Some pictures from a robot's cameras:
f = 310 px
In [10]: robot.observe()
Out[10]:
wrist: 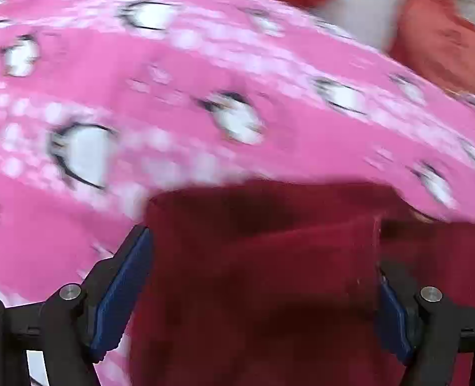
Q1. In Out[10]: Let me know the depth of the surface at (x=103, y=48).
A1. 0.203 m

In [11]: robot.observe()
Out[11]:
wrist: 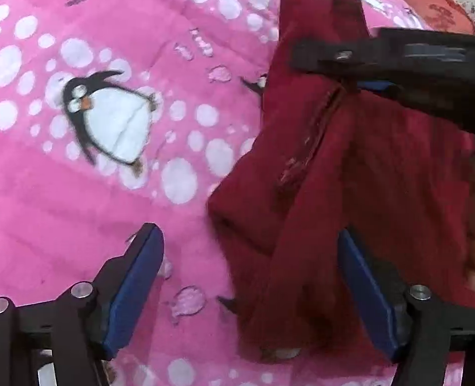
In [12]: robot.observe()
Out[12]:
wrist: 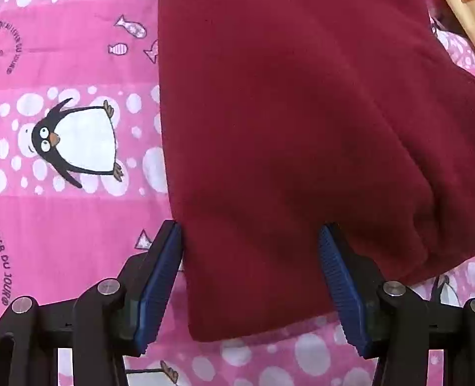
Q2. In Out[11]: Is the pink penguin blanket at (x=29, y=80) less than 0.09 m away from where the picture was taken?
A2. no

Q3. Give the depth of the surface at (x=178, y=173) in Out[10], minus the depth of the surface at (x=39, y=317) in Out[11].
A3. 0.126 m

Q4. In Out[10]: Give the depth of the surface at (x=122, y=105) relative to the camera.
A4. 0.195 m

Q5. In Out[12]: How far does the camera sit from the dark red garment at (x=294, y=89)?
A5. 0.119 m

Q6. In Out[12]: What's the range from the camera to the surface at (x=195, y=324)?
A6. 0.127 m

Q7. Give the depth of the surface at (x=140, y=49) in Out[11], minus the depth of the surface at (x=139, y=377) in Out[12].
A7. 0.040 m

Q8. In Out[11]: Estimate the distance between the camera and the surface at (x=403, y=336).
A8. 0.067 m

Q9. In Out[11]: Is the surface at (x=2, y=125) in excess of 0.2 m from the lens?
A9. no

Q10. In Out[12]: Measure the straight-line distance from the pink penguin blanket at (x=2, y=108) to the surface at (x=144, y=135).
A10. 0.096 m

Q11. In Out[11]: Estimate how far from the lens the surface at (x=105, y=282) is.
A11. 0.086 m

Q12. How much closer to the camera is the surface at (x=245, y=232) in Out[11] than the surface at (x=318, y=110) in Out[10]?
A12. 0.095 m

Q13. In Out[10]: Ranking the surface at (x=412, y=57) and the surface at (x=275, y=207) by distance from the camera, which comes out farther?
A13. the surface at (x=412, y=57)

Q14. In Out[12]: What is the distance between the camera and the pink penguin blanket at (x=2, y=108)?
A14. 0.142 m

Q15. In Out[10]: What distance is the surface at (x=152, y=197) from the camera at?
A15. 0.196 m

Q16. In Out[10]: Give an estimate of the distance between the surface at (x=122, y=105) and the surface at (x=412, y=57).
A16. 0.746 m

